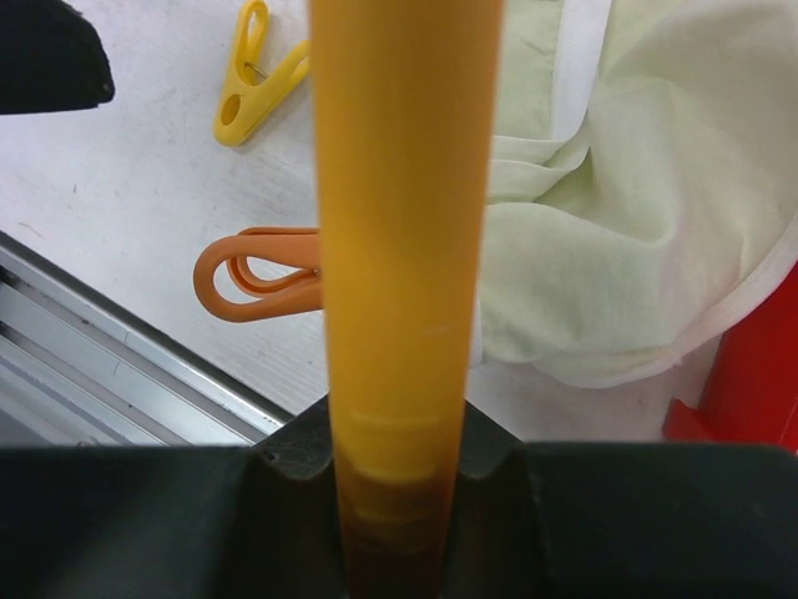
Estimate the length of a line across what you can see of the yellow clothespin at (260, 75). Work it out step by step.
True size: about 2.9 cm
Edge pixels: (229, 69), (297, 84)
Size in the image = sqrt((297 - 229)^2 + (84 - 69)^2) = 70 px
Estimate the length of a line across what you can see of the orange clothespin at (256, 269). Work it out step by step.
True size: about 2.0 cm
Edge pixels: (254, 227), (259, 318)
Size in the image = sqrt((259 - 254)^2 + (318 - 227)^2) = 91 px
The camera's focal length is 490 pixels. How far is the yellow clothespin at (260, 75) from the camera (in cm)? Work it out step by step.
Distance = focal length * true size / size in the image = 490 * 2.9 / 70 = 20.3 cm
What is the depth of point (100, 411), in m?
0.262
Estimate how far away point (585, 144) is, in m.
0.169
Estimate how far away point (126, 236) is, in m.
0.241
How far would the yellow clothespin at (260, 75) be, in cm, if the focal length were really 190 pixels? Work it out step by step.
Distance = focal length * true size / size in the image = 190 * 2.9 / 70 = 7.9 cm
